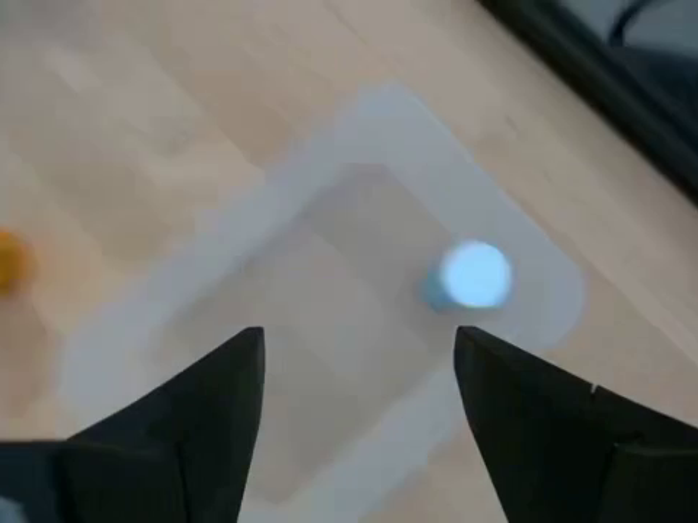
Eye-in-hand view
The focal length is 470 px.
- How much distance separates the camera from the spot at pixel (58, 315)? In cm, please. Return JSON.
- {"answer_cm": 24}
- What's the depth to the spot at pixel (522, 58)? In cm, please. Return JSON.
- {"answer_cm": 27}
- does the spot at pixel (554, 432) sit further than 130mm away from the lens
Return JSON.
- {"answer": false}
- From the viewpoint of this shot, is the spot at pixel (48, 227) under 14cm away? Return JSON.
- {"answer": false}
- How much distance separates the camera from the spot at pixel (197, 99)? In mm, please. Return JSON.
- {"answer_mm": 264}
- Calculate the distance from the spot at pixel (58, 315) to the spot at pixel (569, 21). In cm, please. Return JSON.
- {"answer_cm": 32}
